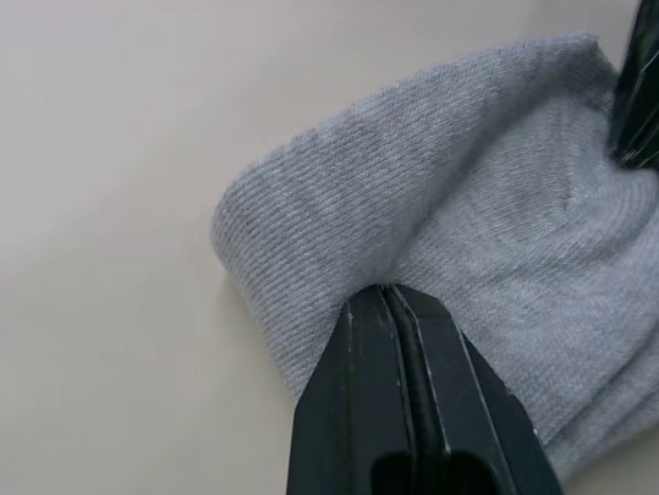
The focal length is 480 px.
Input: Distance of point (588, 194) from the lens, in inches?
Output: 4.5 inches.
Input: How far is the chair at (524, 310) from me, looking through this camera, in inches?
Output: There isn't a chair in this view.
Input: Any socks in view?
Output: Yes.
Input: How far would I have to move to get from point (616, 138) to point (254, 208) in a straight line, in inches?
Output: 3.6 inches.
